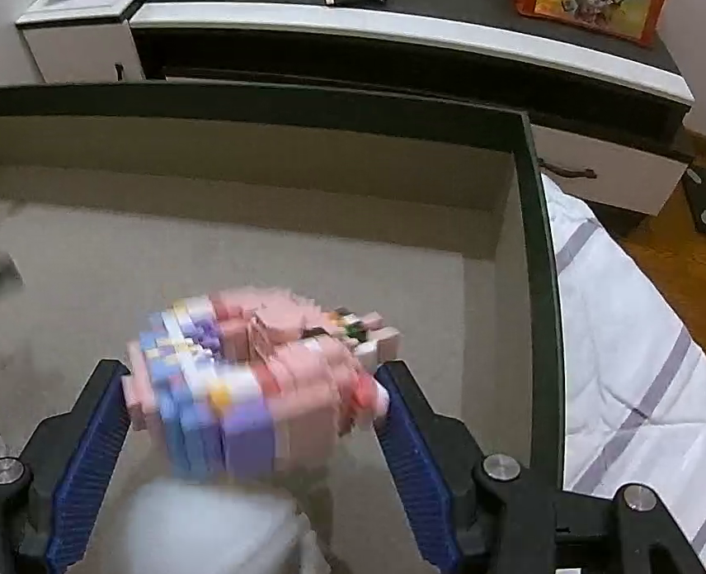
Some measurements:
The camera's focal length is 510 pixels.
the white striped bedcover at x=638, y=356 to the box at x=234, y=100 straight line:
0.195 meters
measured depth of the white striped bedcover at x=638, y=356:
0.188 meters
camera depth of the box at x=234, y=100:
0.186 meters
